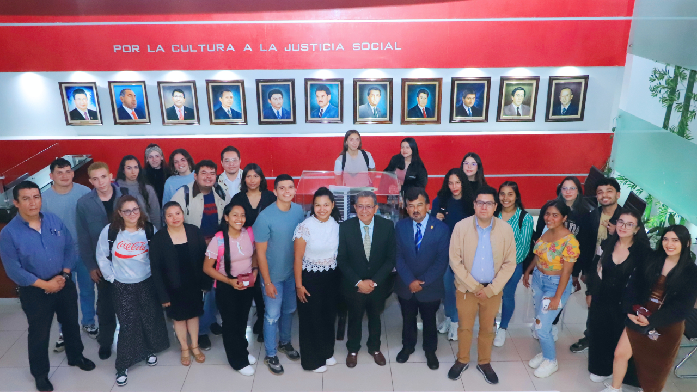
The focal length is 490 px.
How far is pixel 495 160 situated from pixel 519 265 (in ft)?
11.6

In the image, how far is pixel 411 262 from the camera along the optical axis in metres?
4.24

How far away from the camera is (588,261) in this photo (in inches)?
182

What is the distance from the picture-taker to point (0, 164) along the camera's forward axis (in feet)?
25.2

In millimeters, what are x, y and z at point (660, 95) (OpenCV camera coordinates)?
(3870, -1245, 6105)

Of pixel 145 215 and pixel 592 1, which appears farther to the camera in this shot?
pixel 592 1

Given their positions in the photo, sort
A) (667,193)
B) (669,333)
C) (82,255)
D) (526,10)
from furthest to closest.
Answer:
1. (526,10)
2. (667,193)
3. (82,255)
4. (669,333)

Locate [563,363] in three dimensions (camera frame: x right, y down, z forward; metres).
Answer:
(2.01, 1.57, 4.61)

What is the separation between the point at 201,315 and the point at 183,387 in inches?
24.4

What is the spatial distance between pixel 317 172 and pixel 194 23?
128 inches

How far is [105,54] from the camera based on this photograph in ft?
23.7

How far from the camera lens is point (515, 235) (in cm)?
454

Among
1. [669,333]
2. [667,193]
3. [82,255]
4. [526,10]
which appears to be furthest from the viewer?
[526,10]

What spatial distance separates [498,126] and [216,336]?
528cm

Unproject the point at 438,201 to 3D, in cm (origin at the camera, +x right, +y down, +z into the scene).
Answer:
(92, 6, 504)

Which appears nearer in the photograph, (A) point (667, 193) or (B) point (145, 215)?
(B) point (145, 215)

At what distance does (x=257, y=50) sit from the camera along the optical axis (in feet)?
23.9

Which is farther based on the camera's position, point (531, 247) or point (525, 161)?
point (525, 161)

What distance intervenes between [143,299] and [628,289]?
4.00m

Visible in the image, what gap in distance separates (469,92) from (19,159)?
705 cm

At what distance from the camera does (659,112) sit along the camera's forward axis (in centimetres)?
617

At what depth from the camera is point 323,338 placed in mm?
4469

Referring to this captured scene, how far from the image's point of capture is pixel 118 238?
13.3 ft
